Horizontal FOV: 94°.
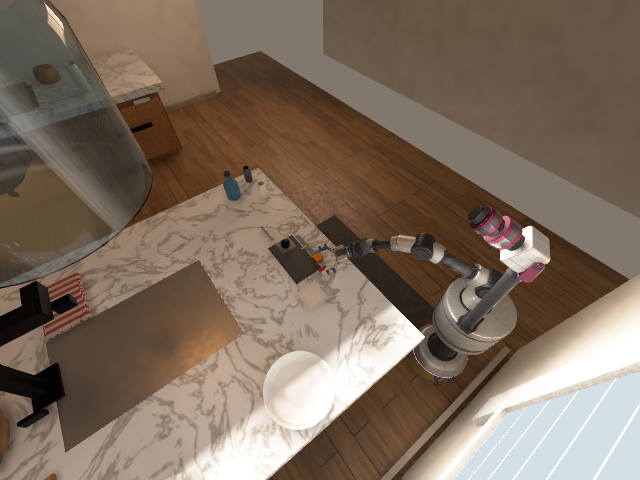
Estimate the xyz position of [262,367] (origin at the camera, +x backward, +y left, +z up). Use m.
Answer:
(-1.442, 0.279, -0.618)

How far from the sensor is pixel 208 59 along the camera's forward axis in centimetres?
465.0

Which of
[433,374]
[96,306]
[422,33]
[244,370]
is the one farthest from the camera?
[422,33]

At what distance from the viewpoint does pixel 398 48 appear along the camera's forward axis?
14.860ft

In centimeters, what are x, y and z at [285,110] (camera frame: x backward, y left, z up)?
(-466.8, 54.1, 203.1)

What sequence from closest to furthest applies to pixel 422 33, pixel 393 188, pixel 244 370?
1. pixel 244 370
2. pixel 393 188
3. pixel 422 33

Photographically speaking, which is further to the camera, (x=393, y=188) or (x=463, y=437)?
(x=393, y=188)

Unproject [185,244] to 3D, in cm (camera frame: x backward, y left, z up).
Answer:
(-191.0, 86.3, -2.9)

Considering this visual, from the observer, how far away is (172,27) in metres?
4.12

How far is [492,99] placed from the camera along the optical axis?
379.7 centimetres

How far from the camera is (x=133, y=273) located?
178.3 centimetres

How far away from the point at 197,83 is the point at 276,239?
415.2 cm

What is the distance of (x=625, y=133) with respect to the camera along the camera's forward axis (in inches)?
116.07

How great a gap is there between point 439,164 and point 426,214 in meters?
0.93

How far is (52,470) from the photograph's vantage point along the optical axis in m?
1.21

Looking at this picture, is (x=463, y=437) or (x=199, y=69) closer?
(x=463, y=437)

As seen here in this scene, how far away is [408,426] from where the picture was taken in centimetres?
207.1

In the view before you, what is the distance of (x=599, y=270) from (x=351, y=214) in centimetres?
240.7

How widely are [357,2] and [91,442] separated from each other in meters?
5.98

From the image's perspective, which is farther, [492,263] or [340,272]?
[492,263]

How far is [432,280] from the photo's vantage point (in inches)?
109.15

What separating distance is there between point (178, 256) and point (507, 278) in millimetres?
1743

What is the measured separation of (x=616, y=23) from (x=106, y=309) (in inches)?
179.86
